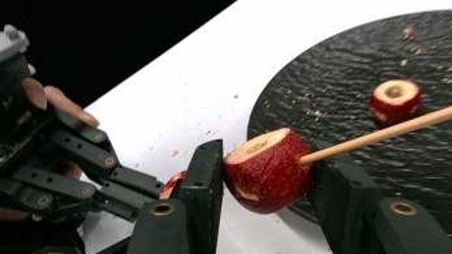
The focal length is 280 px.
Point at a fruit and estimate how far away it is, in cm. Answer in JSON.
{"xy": [266, 177], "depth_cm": 8.8}
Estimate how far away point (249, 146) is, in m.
0.095
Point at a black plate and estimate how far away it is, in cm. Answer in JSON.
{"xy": [448, 164], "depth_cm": 15.7}
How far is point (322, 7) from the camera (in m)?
0.371
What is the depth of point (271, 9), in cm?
43.9
